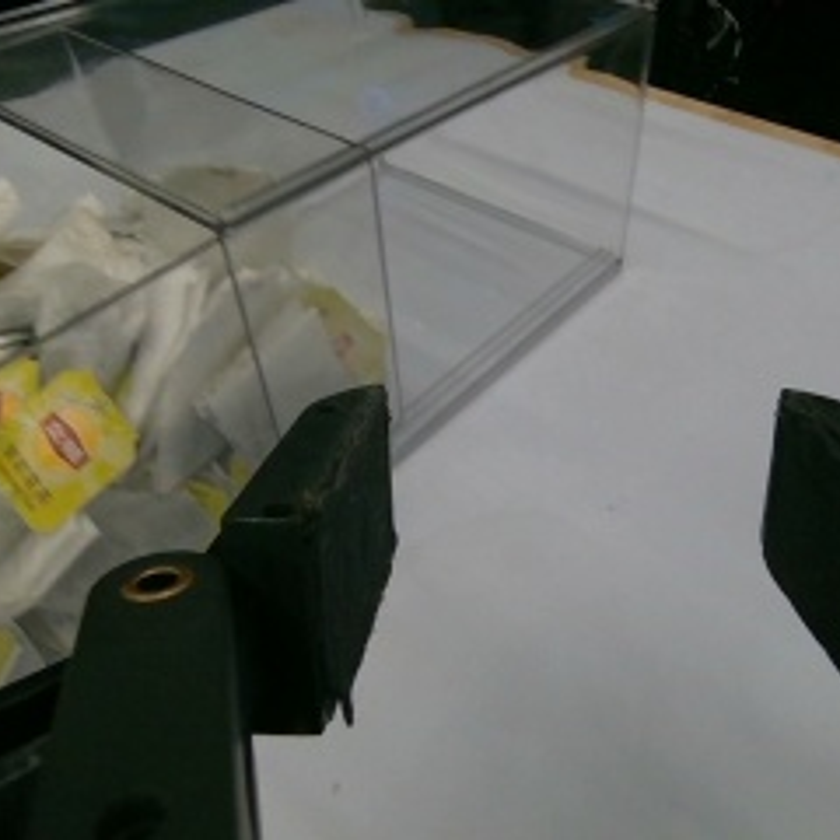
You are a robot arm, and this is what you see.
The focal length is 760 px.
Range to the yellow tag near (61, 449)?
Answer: It's about 17.2 centimeters away.
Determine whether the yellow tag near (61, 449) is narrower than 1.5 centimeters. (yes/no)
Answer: no
